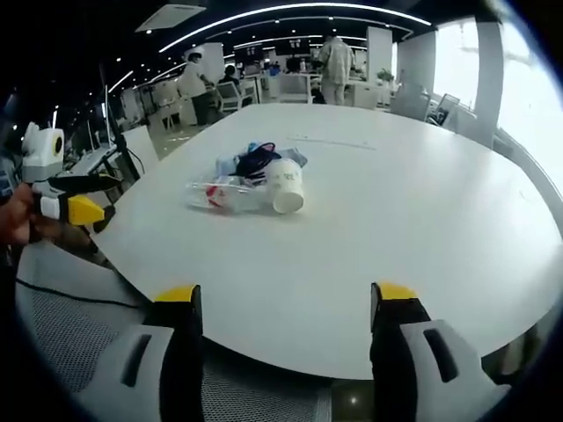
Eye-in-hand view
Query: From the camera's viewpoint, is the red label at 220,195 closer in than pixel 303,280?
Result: No
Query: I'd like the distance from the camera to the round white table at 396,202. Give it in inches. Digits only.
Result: 12.8
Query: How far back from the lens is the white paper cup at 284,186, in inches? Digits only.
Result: 11.9
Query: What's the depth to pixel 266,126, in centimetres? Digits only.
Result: 70.3
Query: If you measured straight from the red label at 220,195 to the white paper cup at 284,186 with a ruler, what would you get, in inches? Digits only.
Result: 4.7
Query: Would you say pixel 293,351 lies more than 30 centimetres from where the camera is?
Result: No
